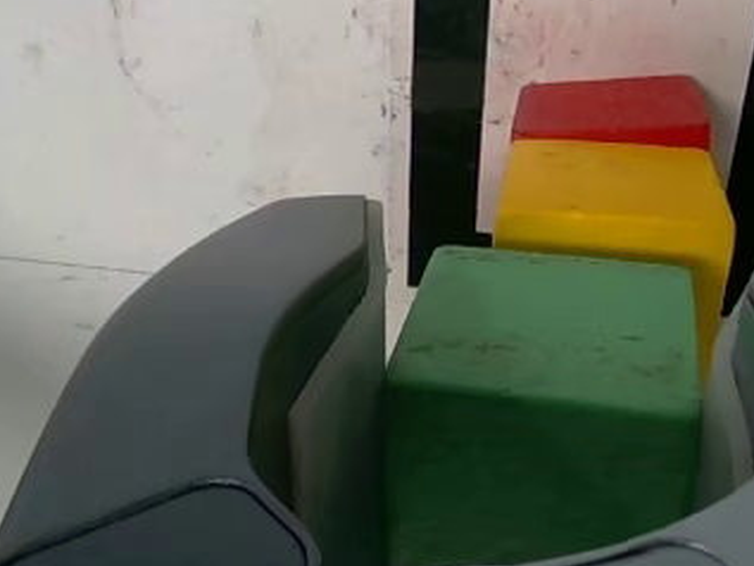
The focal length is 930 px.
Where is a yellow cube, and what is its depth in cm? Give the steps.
Pixel: (586, 198)
Edge pixels: (494, 223), (728, 266)
Size in the image = sqrt((728 - 494)^2 + (266 - 223)^2) = 238 px
Actual size ≈ 3.8 cm
Depth = focal length * actual size / size in the image = 930 * 3.8 / 238 = 14.8 cm
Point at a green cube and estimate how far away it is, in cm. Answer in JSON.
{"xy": [560, 431], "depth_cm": 11.0}
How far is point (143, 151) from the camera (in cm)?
25.4
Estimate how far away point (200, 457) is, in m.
0.08
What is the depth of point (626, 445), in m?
0.11
